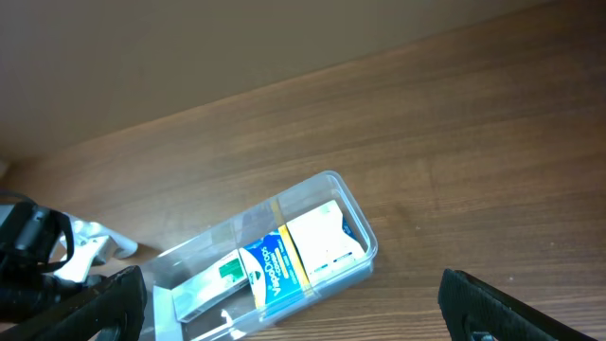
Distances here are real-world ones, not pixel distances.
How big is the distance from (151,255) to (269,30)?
1.583 feet

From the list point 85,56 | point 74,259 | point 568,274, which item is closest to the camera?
point 568,274

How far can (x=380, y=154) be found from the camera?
1.699 feet

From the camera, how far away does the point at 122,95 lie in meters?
0.726

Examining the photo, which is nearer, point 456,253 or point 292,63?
point 456,253

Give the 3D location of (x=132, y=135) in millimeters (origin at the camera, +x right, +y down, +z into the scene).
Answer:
(-429, -85, 779)

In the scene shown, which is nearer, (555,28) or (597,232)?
(597,232)

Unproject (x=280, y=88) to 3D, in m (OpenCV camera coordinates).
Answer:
(-0.044, -0.182, 0.693)

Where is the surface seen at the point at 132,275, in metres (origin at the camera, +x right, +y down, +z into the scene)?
(-0.048, 0.030, 0.087)

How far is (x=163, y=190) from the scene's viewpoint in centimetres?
63.5

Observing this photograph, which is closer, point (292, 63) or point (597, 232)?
point (597, 232)

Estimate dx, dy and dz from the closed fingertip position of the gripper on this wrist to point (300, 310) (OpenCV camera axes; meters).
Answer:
(0.001, 0.158, 0.325)

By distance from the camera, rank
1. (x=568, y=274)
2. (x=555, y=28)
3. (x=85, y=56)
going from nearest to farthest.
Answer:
(x=568, y=274) < (x=555, y=28) < (x=85, y=56)

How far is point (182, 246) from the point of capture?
45.2 cm

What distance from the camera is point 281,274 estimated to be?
409 mm

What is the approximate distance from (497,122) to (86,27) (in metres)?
0.763

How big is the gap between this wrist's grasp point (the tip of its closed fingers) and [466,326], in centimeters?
4.8

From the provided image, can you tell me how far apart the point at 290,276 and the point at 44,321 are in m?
0.363

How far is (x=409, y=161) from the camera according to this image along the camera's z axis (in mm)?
494

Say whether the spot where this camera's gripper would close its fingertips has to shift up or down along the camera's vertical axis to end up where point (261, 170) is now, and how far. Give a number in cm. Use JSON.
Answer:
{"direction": "up", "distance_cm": 3.4}

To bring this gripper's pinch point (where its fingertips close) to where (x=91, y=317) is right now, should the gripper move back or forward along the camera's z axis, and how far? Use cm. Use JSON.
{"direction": "back", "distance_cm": 2.5}

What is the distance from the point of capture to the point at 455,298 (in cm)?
8.7

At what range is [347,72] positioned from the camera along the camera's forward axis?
0.653 meters

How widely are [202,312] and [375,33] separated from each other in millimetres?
600

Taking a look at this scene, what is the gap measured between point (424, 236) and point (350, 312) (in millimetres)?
143

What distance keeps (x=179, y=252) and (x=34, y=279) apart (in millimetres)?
164

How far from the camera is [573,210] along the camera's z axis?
383mm
